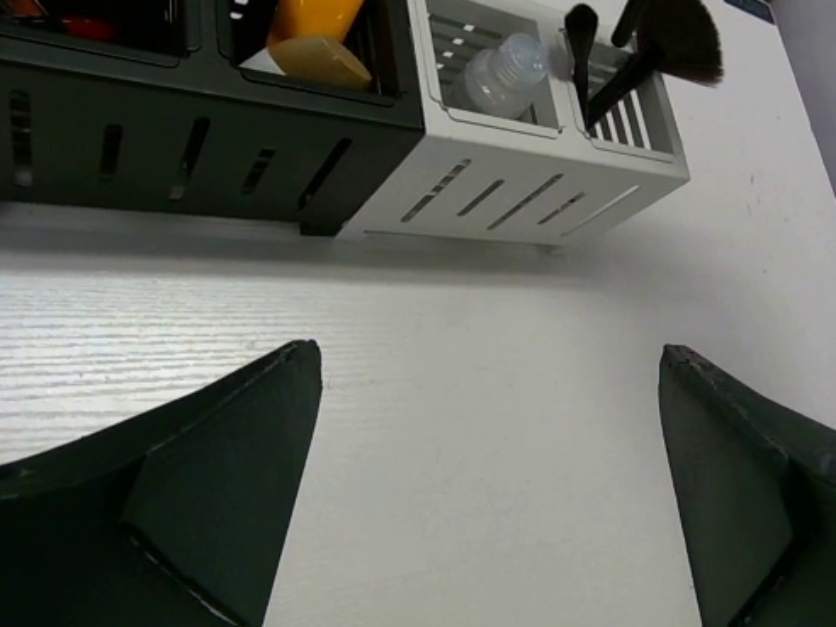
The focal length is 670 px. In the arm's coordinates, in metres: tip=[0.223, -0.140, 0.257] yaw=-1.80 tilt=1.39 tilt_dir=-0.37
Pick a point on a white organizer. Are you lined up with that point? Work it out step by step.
White organizer: pixel (532, 179)
Going straight down, the gripper lands at: (218, 494)
Error right in the image ~ 0.114 m
Error up in the image ~ 0.169 m
Image right, in the arm's axes = (cos(yaw), sin(yaw)) = (cos(-1.80), sin(-1.80)) = (-0.227, -0.974)
Image up, in the arm's axes = (-sin(yaw), cos(yaw)) = (0.974, -0.227)
Move = error right * image right + error up * image up = 0.114 * (-0.227, -0.974) + 0.169 * (0.974, -0.227) = (0.139, -0.149) m
Target = tip + move = (0.223, -0.140) + (0.139, -0.149) = (0.362, -0.289) m
Distance to move = sqrt(0.139**2 + (-0.149)**2) = 0.204 m
Lined up (within 0.02 m)? 0.204 >= 0.02, so no
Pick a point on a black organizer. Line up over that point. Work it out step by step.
Black organizer: pixel (146, 119)
Going straight down, the gripper lands at: (218, 494)
Error right in the image ~ -0.076 m
Error up in the image ~ 0.124 m
Image right, in the arm's axes = (cos(yaw), sin(yaw)) = (cos(-1.80), sin(-1.80)) = (-0.227, -0.974)
Image up, in the arm's axes = (-sin(yaw), cos(yaw)) = (0.974, -0.227)
Move = error right * image right + error up * image up = -0.076 * (-0.227, -0.974) + 0.124 * (0.974, -0.227) = (0.138, 0.046) m
Target = tip + move = (0.223, -0.140) + (0.138, 0.046) = (0.361, -0.094) m
Distance to move = sqrt(0.138**2 + 0.046**2) = 0.145 m
Lined up before moving (within 0.02 m)? 0.145 >= 0.02, so no
